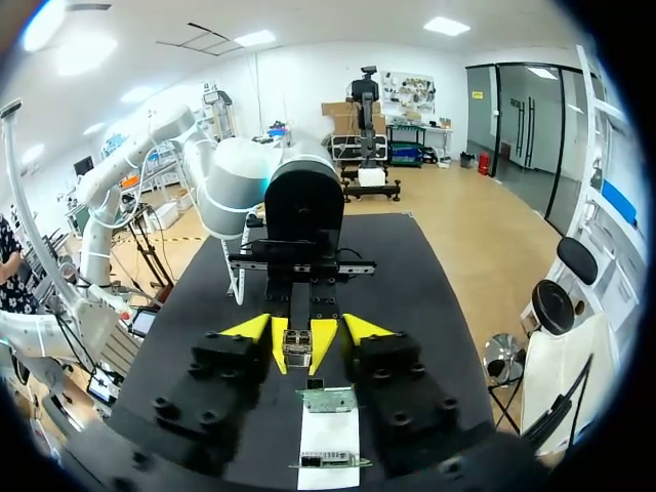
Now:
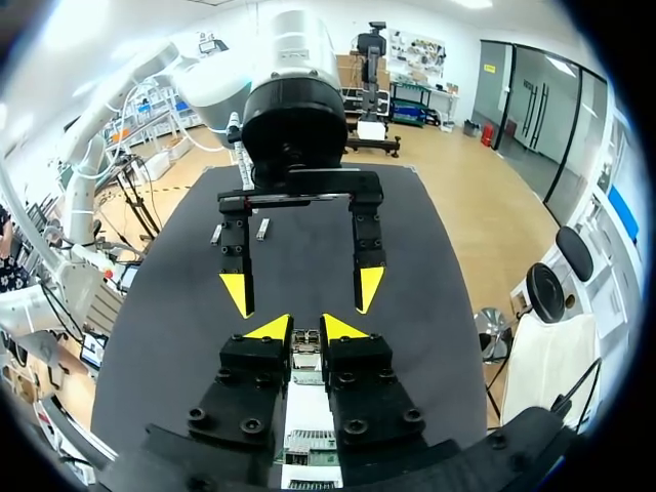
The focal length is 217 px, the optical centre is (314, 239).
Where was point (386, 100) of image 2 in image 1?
[384, 145]
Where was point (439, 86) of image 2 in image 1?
[432, 123]
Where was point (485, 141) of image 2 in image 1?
[482, 170]
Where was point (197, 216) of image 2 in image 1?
[212, 269]
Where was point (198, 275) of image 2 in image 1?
[216, 322]
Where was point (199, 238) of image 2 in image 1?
[215, 288]
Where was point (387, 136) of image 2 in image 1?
[388, 181]
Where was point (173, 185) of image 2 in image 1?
[182, 235]
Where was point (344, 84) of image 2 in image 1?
[343, 132]
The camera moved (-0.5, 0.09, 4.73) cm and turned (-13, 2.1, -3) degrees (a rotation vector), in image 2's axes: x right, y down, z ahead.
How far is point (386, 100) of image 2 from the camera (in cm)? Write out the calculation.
In image 1: (384, 145)
Lens distortion: too large to triangulate
Depth by eye ≈ 245.0 cm
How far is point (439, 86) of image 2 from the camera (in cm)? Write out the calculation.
In image 1: (432, 123)
Lens distortion: too large to triangulate
Depth by eye ≈ 267.8 cm
